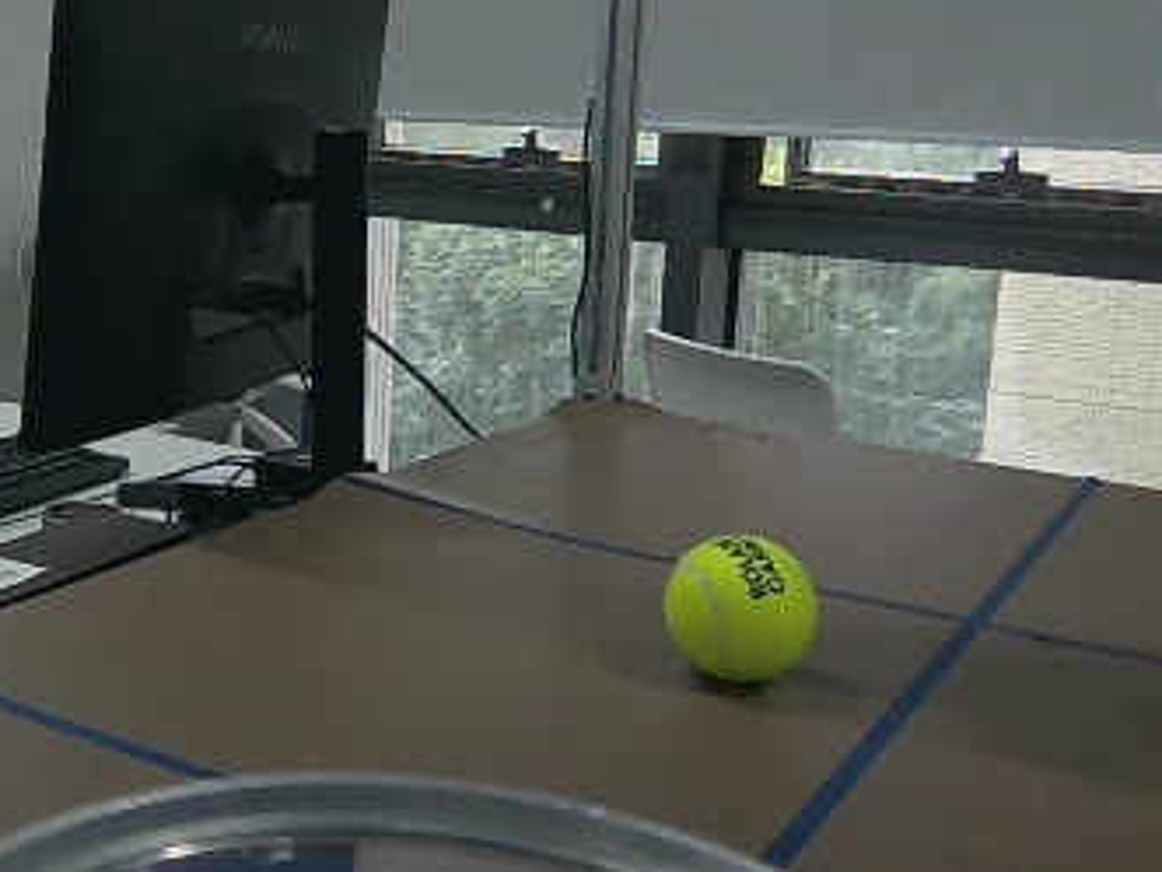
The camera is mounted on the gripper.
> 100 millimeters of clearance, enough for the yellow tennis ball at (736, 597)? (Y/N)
Y
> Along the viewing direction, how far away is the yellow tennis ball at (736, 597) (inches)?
30
